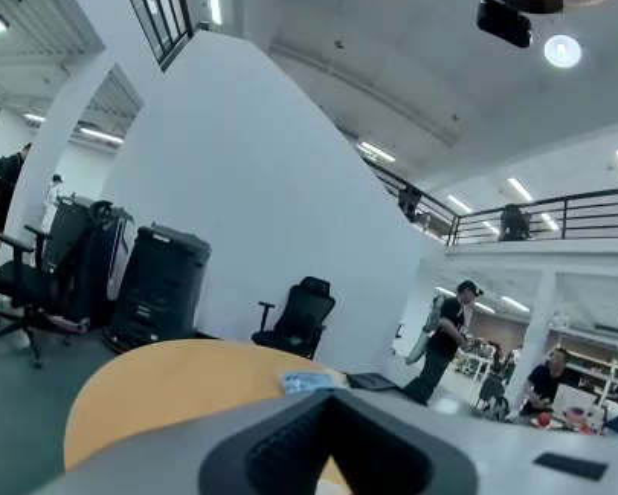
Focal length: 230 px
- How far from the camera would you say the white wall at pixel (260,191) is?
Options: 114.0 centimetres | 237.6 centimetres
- 237.6 centimetres
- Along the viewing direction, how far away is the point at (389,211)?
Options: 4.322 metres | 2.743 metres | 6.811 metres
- 2.743 metres
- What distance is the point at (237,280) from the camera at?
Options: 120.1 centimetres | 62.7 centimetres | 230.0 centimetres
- 230.0 centimetres
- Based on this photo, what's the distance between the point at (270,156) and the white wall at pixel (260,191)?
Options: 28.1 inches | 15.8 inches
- 15.8 inches
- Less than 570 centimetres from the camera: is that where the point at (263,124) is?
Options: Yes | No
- Yes
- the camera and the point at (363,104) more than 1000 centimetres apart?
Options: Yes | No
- No
